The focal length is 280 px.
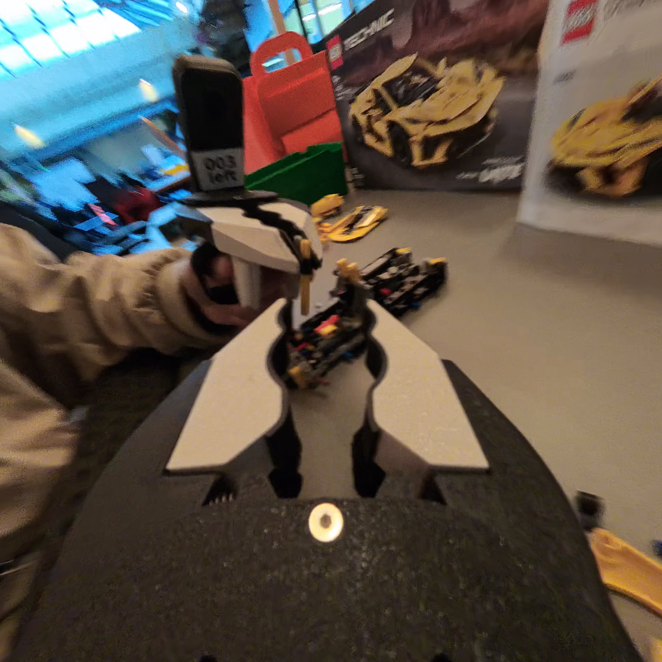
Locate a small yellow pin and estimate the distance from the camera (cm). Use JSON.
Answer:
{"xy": [305, 283], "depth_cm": 13.9}

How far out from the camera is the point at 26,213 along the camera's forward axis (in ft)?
7.196

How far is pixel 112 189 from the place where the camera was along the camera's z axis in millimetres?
2717

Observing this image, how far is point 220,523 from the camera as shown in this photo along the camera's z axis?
0.049m

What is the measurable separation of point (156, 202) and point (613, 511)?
3.460 metres

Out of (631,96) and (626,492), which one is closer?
(626,492)

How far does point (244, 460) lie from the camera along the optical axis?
0.064m

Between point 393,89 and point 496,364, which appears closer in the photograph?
point 496,364

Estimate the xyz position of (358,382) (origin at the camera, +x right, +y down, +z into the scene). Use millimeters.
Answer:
(24, 44, 236)

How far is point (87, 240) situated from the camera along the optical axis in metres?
3.465

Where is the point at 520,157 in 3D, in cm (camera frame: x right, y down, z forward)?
(25.1, -23.0, 36.8)

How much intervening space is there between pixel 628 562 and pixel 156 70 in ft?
23.820

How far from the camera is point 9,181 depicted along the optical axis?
4.201 meters

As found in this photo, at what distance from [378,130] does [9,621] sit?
2.409 ft

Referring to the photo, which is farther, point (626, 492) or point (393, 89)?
point (393, 89)

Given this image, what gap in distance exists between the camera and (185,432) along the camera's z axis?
0.070m

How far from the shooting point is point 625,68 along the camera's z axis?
21.1 centimetres

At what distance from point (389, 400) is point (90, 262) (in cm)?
41.2
